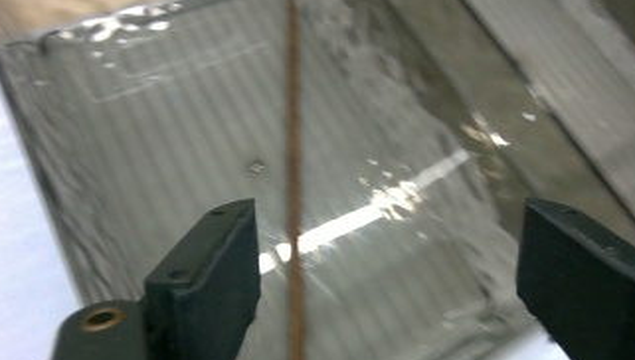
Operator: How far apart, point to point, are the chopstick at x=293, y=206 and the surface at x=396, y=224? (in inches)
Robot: 2.2 in.
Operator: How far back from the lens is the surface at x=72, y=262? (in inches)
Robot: 5.3 in.
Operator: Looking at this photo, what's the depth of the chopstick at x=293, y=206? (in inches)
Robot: 8.9 in.
